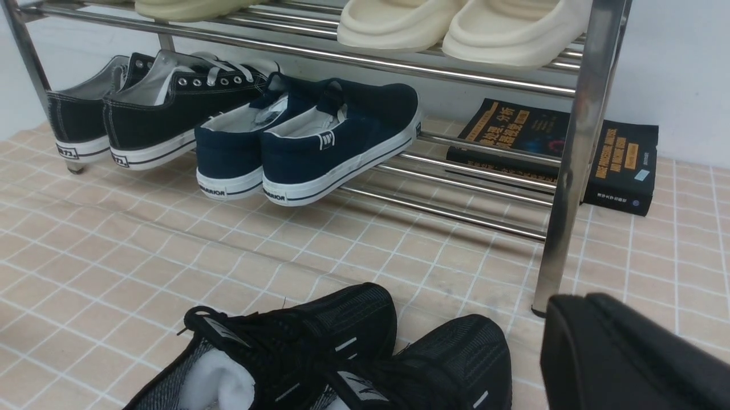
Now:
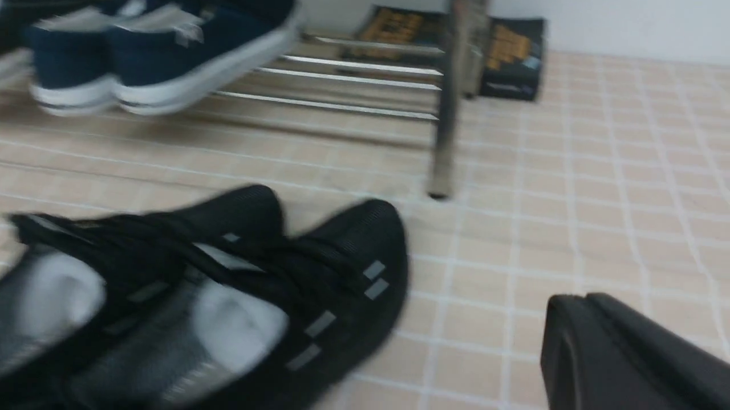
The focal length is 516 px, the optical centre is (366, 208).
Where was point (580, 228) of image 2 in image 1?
hidden
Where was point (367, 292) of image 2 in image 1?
out of view
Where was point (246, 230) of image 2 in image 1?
[362, 329]
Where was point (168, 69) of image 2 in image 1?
[309, 170]
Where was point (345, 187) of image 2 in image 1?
[450, 289]
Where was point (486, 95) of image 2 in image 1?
[593, 203]
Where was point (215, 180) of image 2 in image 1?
[334, 266]
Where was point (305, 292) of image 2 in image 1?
out of view
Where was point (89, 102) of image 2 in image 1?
[239, 189]
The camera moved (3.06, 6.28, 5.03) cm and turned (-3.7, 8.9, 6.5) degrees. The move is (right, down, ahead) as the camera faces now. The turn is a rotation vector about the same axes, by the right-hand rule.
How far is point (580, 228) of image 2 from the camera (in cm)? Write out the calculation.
Same point in image 1: hidden, so can't triangulate
Depth ≈ 43.8 cm
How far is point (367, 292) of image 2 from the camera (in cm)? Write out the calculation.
Same point in image 1: out of view, so can't triangulate
Depth ≈ 32.7 cm
